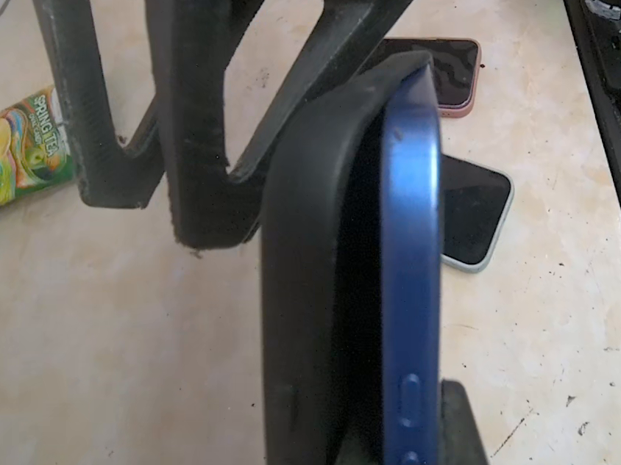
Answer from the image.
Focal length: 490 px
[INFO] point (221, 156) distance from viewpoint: 10.2 centimetres
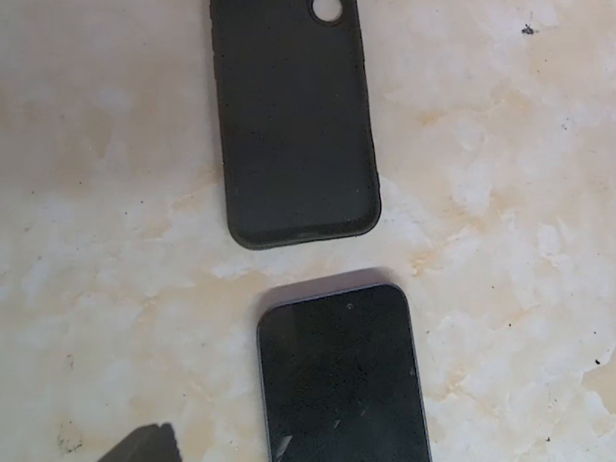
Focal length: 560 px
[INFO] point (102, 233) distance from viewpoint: 28.3 centimetres
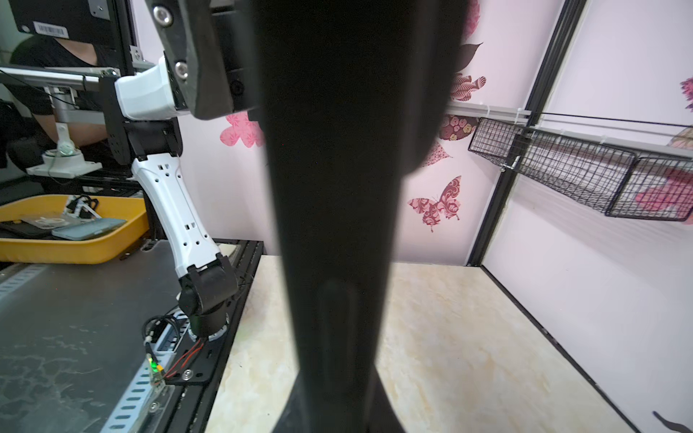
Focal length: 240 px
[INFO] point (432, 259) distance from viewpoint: 85.7 centimetres
